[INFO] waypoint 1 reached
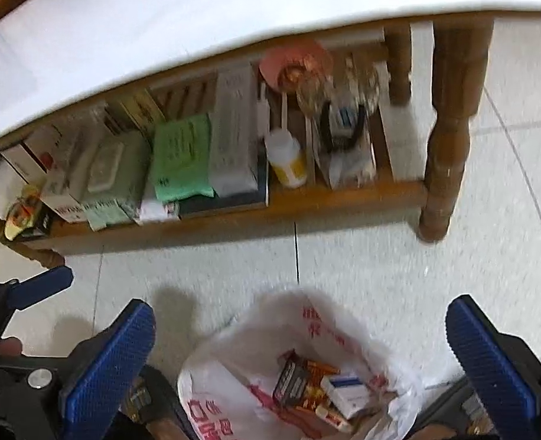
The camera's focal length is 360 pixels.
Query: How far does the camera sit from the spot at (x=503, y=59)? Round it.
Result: 30 inches
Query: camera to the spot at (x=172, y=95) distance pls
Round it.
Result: 30 inches
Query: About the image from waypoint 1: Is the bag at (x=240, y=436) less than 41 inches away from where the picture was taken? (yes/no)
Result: yes
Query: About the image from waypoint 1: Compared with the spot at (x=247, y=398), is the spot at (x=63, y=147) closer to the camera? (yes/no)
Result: no
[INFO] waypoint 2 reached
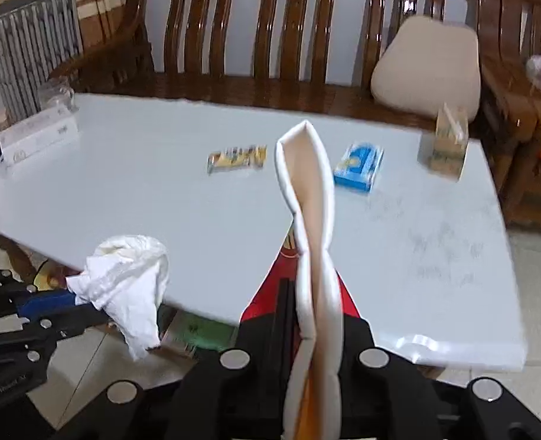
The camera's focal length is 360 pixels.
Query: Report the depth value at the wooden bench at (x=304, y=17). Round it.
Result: 53 inches
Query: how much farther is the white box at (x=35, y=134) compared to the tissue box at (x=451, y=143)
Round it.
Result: 6 inches
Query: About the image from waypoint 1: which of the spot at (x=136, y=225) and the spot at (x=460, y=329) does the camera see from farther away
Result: the spot at (x=136, y=225)
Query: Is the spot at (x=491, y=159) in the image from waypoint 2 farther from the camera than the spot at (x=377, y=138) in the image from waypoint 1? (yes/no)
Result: yes
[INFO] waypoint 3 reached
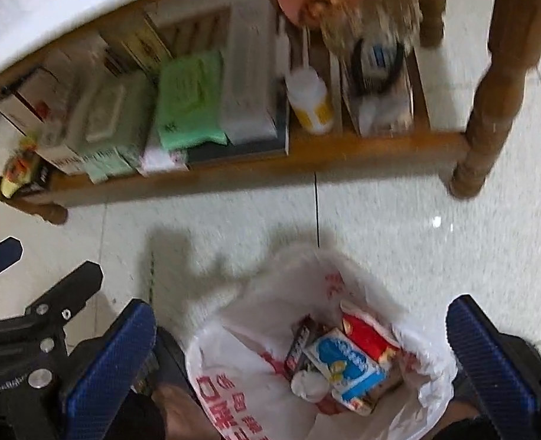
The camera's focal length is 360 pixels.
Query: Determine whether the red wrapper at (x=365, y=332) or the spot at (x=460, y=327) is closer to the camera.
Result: the spot at (x=460, y=327)
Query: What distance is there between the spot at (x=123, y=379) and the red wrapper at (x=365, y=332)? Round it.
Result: 17 inches
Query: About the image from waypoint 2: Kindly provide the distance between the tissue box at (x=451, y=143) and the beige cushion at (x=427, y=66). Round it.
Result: 32 inches
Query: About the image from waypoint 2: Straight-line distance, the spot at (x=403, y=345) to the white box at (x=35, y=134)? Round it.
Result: 30 inches
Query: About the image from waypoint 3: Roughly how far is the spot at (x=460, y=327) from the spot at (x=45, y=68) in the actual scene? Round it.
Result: 29 inches
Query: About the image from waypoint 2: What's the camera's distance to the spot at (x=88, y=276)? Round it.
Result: 8 inches
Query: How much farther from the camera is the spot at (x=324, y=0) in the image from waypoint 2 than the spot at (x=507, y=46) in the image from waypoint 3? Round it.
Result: 42 inches
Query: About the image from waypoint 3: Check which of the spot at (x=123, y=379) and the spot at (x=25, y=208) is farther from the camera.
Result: the spot at (x=25, y=208)
